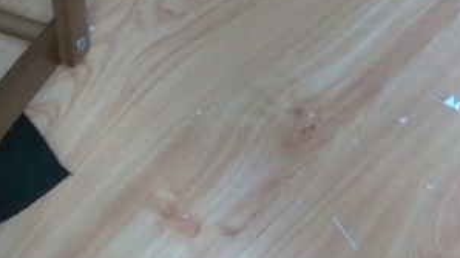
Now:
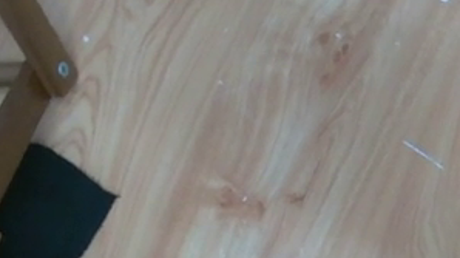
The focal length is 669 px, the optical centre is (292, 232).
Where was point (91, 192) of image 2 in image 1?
[47, 161]
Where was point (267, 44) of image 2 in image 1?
[251, 98]
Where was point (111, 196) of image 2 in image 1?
[65, 172]
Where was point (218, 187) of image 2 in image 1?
[165, 199]
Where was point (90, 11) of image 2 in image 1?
[104, 7]
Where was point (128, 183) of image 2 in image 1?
[85, 166]
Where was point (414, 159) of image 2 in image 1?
[336, 234]
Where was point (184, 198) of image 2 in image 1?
[132, 197]
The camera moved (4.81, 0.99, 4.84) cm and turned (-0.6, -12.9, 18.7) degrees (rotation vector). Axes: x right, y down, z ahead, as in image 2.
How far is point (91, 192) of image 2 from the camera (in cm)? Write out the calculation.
Same point in image 1: (47, 161)
Lens distortion: small
Without the rotation = (47, 161) rotated by (0.6, 12.9, -18.7) degrees = (195, 212)
Parallax in x = 195 - 91 = 104 px
Pixels from centre = 195 - 292 = -97 px
Depth = (focal length * move right - pixels from centre * move ahead) / parallax = (669 * 4.81 - (-97) * 4.84) / 104 = (3217.89 - (-469.48)) / 104 = 3687.37 / 104 = 35.5 cm
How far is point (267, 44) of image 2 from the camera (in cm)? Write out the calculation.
Same point in image 1: (251, 98)
Lens distortion: small
Without the rotation = (251, 98) rotated by (0.6, 12.9, -18.7) degrees = (357, 86)
Parallax in x = 357 - 267 = 90 px
Pixels from centre = 357 - 292 = 65 px
Depth = (focal length * move right - pixels from centre * move ahead) / parallax = (669 * 4.81 - 65 * 4.84) / 90 = (3217.89 - 314.6) / 90 = 2903.29 / 90 = 32.3 cm
